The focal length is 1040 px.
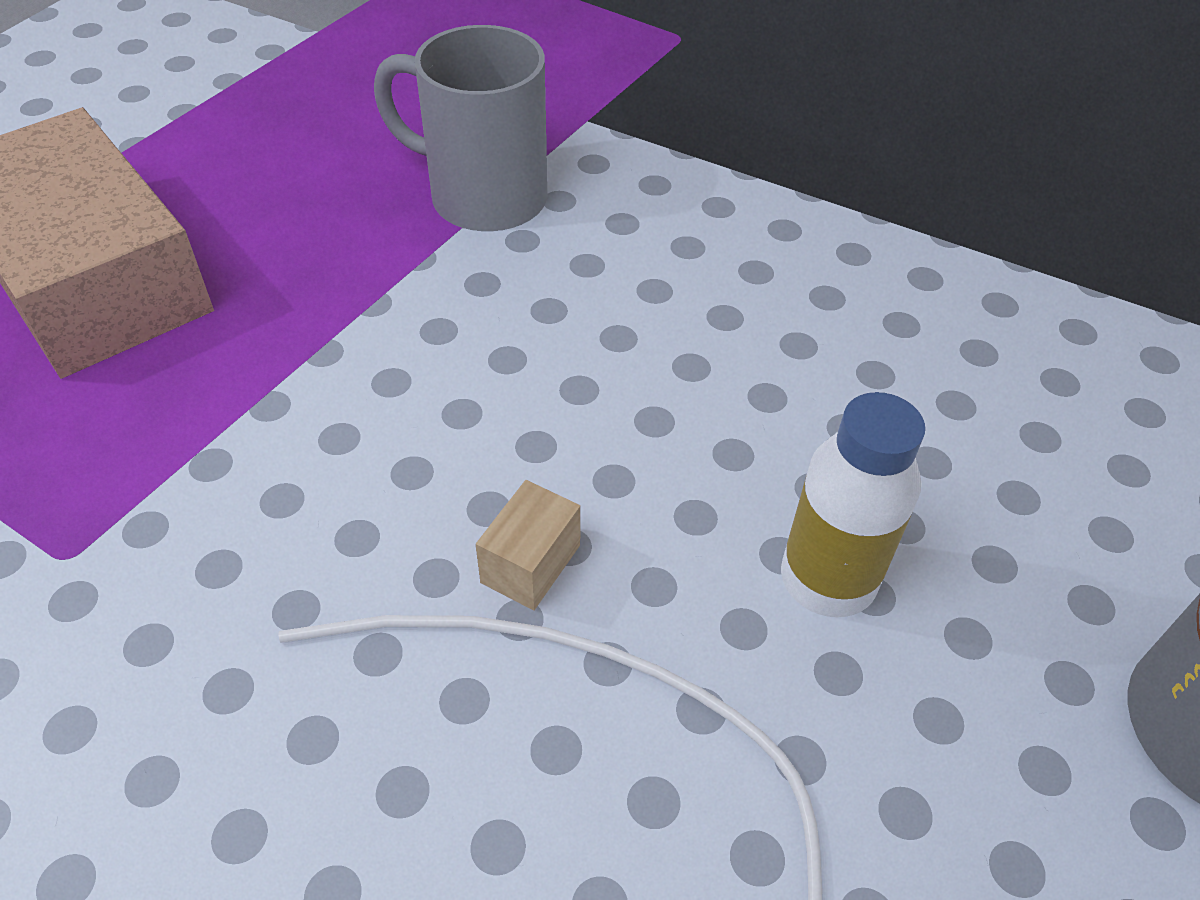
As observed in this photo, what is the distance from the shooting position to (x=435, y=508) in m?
0.484

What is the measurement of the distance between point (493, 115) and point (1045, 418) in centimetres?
32.5

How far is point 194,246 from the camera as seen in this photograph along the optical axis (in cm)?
59.6

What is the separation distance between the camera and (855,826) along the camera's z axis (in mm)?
394

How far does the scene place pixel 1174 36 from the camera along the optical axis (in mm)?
771

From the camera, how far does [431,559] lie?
466 mm

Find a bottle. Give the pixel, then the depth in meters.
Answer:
[854, 506], 0.394 meters

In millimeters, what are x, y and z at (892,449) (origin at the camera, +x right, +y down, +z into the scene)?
(106, 0, 376)

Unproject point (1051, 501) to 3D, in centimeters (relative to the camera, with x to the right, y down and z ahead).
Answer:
(21.4, 2.4, 49.4)

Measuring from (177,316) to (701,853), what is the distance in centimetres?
37.8

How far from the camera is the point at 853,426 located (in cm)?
38.3

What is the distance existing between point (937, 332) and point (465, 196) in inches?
10.75

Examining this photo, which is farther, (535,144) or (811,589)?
(535,144)

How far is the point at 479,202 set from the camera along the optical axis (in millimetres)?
594

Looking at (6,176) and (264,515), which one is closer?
(264,515)

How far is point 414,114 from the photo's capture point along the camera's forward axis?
0.684 m

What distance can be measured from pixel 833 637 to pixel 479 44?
381 mm

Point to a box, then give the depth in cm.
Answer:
(89,245), 51.0 cm

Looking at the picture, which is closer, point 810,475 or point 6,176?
point 810,475
